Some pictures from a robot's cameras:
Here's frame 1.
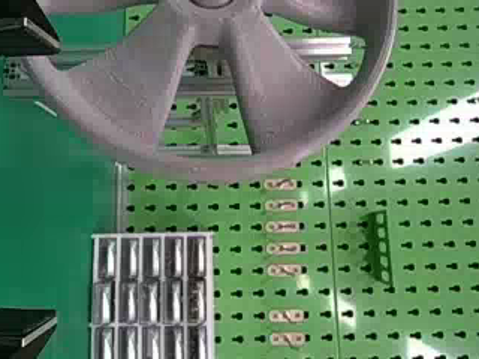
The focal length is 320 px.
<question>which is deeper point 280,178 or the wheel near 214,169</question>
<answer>Point 280,178</answer>
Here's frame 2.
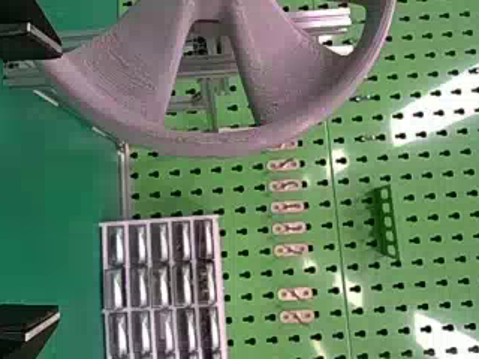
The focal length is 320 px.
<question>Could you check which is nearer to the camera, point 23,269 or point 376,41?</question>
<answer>Point 376,41</answer>
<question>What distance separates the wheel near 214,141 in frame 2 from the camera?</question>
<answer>22.0 centimeters</answer>
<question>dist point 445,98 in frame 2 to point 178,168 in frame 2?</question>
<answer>67.0 centimeters</answer>
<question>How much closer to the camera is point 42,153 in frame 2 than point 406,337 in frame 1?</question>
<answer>30.5 centimeters</answer>
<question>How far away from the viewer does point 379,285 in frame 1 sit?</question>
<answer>75.2 centimeters</answer>
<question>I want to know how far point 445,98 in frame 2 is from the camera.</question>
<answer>81.3 centimeters</answer>
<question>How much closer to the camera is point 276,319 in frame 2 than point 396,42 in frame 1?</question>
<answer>11.2 centimeters</answer>
